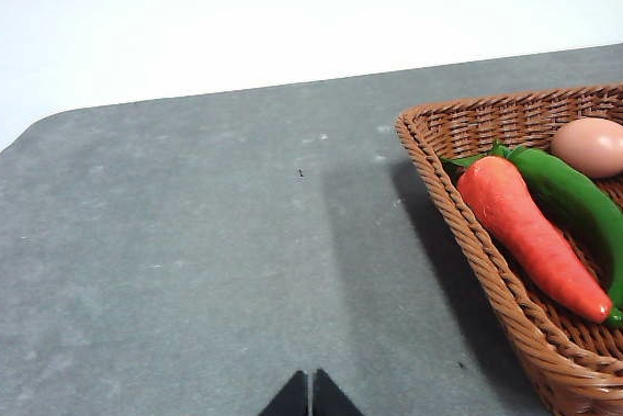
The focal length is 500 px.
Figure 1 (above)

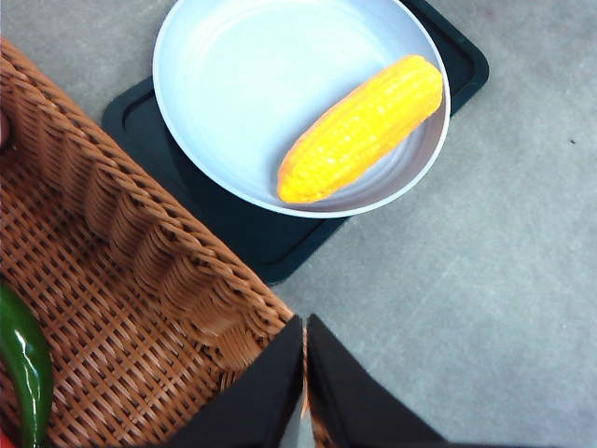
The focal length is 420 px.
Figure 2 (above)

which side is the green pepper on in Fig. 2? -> left
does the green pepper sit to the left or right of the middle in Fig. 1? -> right
